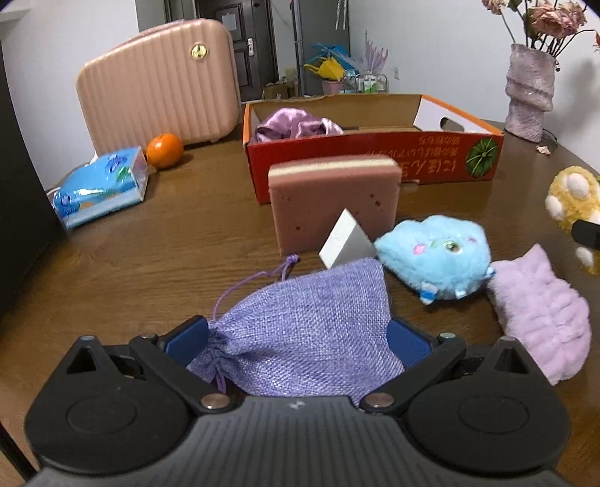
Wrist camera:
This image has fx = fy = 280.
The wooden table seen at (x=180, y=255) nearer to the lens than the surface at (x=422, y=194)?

yes

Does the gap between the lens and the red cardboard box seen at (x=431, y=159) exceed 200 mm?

yes

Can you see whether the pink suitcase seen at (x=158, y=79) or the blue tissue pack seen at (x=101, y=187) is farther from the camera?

pink suitcase

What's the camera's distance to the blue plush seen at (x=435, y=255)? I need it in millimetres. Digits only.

165

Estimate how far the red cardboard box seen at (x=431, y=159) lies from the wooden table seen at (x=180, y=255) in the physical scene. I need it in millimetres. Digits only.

282

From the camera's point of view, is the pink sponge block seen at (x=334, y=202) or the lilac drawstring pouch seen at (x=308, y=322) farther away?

pink sponge block

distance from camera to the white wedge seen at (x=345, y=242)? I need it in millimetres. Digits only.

196

